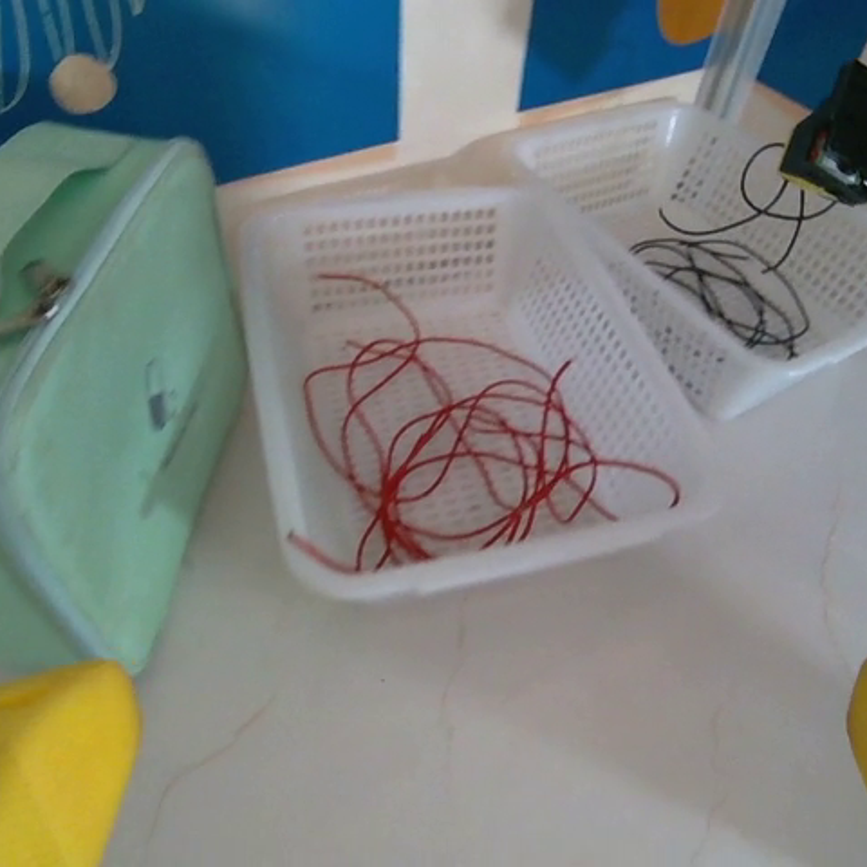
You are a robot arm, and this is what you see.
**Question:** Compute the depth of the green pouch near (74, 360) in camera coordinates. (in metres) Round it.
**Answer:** I'd estimate 0.30 m.

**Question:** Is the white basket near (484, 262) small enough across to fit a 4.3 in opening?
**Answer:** No.

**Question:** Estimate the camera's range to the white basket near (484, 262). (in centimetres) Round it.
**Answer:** 64 cm, roughly.

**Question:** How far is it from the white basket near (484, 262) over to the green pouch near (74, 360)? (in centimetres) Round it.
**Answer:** approx 40 cm

